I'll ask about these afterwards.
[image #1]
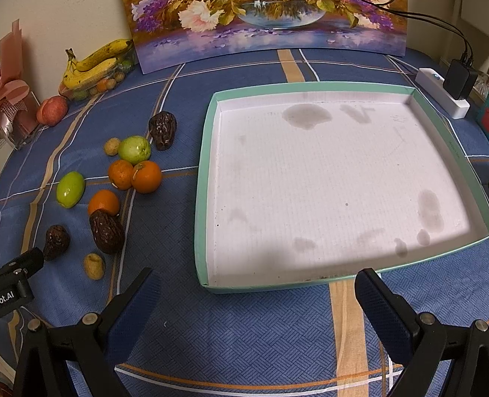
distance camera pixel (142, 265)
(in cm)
Approx. 19.3 centimetres
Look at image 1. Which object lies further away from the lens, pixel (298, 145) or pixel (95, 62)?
Pixel (95, 62)
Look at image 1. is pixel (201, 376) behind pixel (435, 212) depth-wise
No
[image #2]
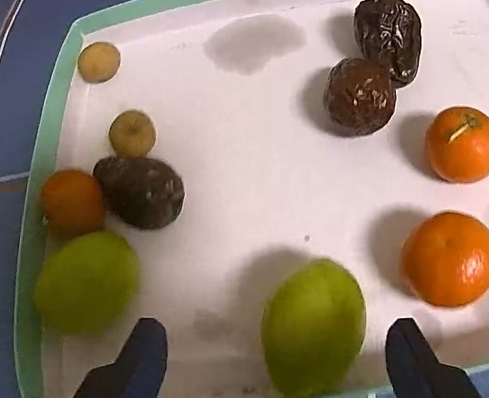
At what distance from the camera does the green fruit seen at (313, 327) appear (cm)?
Approx. 13.9 centimetres
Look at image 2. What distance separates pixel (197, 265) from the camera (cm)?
Approx. 19.3 centimetres
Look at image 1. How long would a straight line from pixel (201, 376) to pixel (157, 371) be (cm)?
Approx. 3.8 centimetres
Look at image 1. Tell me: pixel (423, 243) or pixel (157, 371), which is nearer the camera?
Pixel (157, 371)
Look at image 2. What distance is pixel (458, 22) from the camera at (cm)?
Approx. 23.1 centimetres
